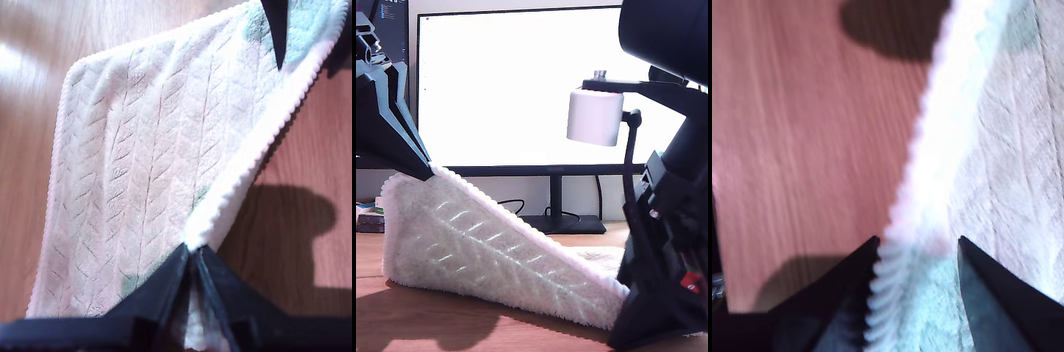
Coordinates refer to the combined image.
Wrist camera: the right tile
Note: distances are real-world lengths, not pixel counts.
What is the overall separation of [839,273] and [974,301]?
44 millimetres

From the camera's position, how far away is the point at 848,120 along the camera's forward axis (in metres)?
0.140

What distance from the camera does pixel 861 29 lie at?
14.7 cm

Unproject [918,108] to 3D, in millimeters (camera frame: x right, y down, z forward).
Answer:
(13, -30, 146)

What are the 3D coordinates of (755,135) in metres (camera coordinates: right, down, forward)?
(-0.050, -0.016, 0.132)

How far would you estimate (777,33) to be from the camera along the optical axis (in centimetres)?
13.9

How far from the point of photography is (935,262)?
134mm

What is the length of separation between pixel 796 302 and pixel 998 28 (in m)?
0.150

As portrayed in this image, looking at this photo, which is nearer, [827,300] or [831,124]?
[827,300]

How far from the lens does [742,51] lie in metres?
0.136

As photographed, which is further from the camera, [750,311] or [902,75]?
[902,75]

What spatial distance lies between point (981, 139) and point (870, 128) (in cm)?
5.1

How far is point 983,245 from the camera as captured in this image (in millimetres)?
143

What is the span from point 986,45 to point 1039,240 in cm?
9.6

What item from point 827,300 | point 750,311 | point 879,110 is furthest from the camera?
point 879,110

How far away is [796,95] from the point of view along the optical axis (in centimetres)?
13.7

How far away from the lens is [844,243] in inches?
5.20
